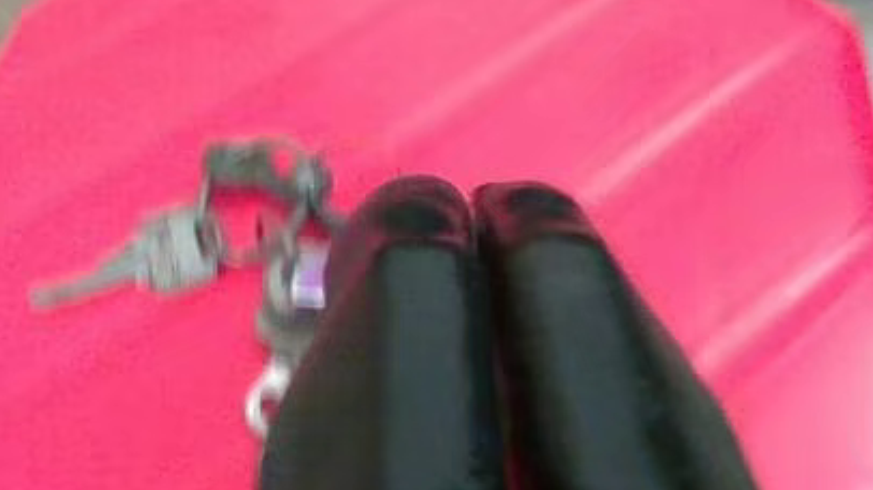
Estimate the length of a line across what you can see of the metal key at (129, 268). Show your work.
Real span ≈ 4.9 cm
Edges: (34, 307), (218, 234)
Span in pixels = √((218 - 34)² + (307 - 234)²) = 198 px
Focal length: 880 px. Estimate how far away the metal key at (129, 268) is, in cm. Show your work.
Depth = focal length · real span / span in pixels = 880 · 4.9 / 198 = 21.8 cm
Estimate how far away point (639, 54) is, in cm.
24.5
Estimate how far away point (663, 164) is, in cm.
22.0
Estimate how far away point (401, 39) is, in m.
0.26
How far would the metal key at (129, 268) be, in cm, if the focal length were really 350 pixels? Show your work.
Depth = focal length · real span / span in pixels = 350 · 4.9 / 198 = 8.7 cm
